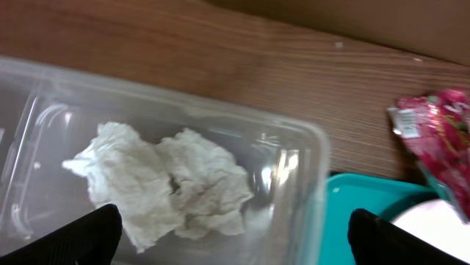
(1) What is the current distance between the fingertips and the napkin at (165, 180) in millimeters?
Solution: ~147 mm
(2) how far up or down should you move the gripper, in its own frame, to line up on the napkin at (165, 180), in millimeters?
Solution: 68 mm down
